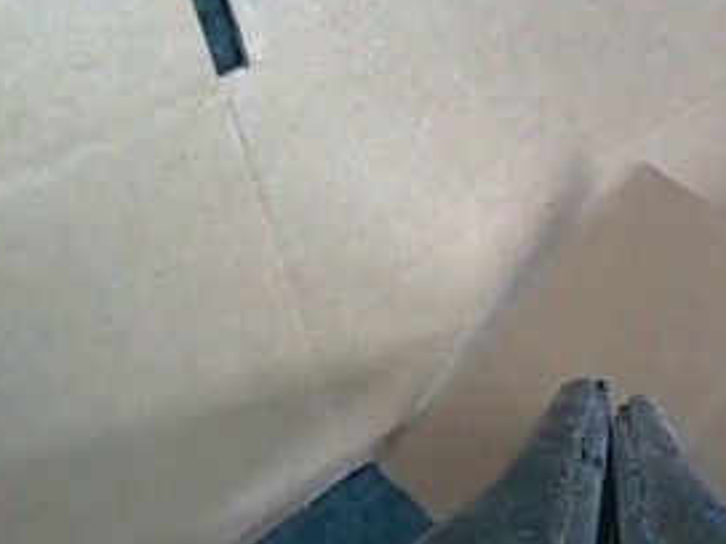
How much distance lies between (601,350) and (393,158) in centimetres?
4.2

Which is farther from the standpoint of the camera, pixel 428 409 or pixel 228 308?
pixel 428 409

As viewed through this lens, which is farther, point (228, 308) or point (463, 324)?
point (463, 324)

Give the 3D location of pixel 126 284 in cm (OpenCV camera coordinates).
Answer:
(-2.6, 0.1, 14.2)

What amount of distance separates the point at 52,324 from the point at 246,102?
33 mm

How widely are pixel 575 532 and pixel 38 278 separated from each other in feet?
0.222

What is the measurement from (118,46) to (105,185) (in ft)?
0.050

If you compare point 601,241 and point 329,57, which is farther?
point 601,241

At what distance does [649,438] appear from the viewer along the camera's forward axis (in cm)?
11.9

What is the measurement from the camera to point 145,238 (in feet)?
0.464

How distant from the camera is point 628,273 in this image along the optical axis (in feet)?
0.569

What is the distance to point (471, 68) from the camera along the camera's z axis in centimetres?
15.8

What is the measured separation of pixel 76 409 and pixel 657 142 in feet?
0.312

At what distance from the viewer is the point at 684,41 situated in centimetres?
17.8

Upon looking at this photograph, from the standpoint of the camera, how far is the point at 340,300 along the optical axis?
15.8 cm

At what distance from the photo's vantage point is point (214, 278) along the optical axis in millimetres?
148

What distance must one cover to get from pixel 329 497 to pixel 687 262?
6.3 cm

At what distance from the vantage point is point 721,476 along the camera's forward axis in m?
0.152

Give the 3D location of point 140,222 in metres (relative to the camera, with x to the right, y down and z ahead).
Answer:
(-0.024, -0.006, 0.141)

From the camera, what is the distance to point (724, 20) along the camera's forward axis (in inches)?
7.14

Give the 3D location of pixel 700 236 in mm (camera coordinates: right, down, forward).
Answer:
(52, -6, 174)
